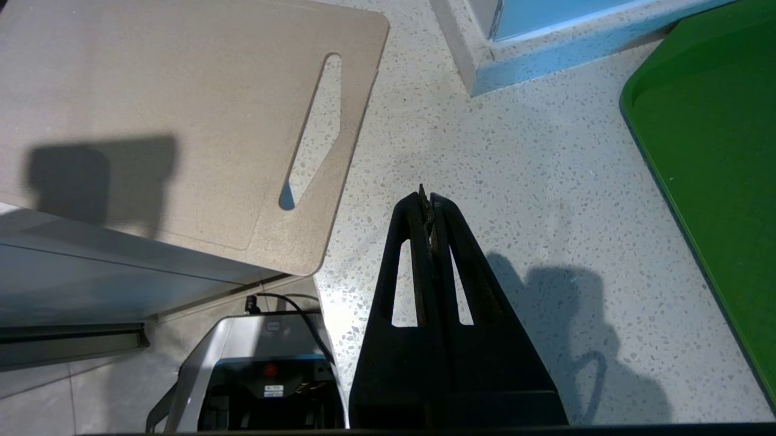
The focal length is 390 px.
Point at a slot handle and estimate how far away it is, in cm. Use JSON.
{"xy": [314, 133], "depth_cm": 31.7}
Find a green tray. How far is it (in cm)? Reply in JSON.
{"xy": [716, 140], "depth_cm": 29.5}
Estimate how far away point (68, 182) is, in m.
0.29
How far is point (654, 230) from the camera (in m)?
0.29
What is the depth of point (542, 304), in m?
0.28
